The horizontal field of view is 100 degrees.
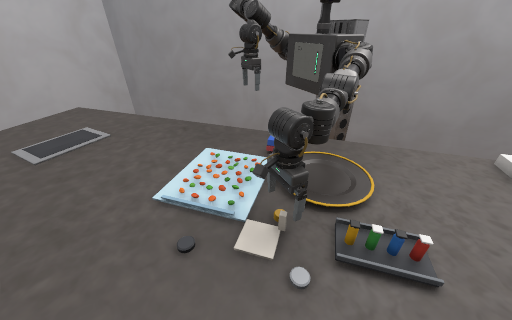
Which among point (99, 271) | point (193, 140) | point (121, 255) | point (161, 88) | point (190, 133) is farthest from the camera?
point (161, 88)

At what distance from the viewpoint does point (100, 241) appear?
0.53 m

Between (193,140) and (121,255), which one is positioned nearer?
(121,255)

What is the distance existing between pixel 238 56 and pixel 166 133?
5.219 ft

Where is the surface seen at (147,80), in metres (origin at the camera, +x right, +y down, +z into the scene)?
(-1.411, -1.034, 2.792)

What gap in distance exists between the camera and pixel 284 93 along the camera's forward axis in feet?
7.70

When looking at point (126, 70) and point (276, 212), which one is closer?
point (276, 212)

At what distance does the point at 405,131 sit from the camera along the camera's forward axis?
217.5 cm

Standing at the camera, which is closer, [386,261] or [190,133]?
[386,261]

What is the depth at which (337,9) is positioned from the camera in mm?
1856

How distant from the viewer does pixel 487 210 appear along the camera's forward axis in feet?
2.03

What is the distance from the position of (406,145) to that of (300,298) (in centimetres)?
238.7

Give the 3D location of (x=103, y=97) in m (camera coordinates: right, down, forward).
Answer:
(-1.757, -0.720, 2.474)

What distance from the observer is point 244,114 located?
261.8 centimetres

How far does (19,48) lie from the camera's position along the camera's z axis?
1.74m

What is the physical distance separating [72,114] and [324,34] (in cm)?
149.2

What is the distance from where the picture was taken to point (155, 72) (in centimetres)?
269.8

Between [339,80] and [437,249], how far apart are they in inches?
19.34

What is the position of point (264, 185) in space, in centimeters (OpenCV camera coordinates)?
(2.8, 8.5, 71.6)

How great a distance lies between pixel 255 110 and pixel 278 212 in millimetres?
2097

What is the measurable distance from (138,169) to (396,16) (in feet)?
7.30

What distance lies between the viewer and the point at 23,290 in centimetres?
42.7

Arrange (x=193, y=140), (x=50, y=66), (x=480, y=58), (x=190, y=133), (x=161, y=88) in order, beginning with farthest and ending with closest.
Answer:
(x=161, y=88)
(x=50, y=66)
(x=480, y=58)
(x=190, y=133)
(x=193, y=140)
